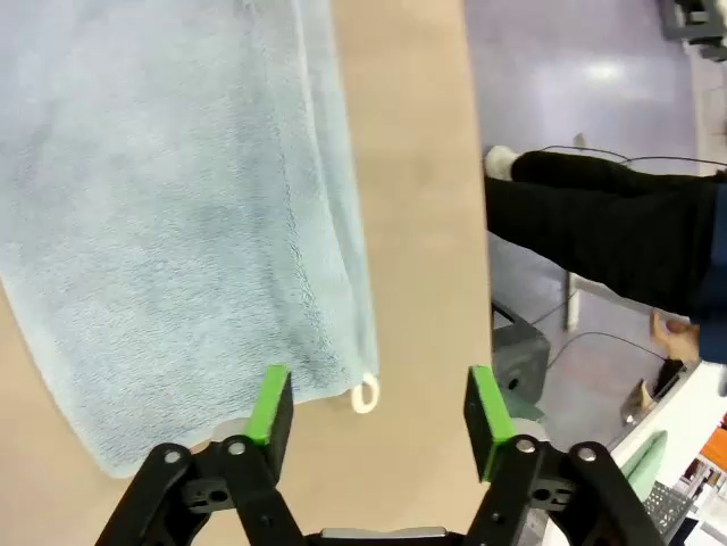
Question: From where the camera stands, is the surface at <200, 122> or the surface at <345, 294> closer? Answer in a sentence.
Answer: Between the surface at <200, 122> and the surface at <345, 294>, the lens is nearest to the surface at <200, 122>.

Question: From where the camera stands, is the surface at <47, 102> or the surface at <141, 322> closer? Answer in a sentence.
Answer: Between the surface at <47, 102> and the surface at <141, 322>, the lens is nearest to the surface at <47, 102>.

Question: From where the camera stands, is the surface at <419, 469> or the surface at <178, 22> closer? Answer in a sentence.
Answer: Between the surface at <419, 469> and the surface at <178, 22>, the lens is nearest to the surface at <178, 22>.

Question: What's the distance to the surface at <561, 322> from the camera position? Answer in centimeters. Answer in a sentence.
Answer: Measured from the camera, the surface at <561, 322> is 173.9 centimeters away.

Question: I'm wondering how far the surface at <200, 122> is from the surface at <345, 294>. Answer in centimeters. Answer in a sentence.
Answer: The Euclidean distance from the surface at <345, 294> to the surface at <200, 122> measures 11.4 centimeters.

